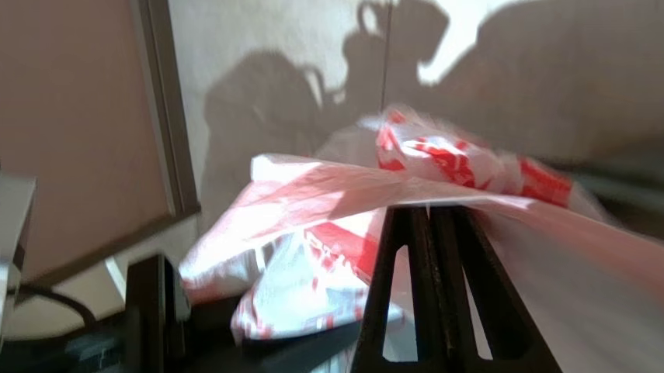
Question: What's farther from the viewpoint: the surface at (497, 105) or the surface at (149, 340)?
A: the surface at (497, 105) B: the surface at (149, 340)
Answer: A

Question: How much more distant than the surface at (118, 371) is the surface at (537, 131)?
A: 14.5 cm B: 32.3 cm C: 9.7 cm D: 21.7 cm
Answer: D

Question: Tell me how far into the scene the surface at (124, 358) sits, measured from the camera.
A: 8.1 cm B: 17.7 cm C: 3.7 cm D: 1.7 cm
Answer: B

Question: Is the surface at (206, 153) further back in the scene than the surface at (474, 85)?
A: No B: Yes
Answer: B

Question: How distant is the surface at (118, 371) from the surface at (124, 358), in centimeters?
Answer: 0.5 cm

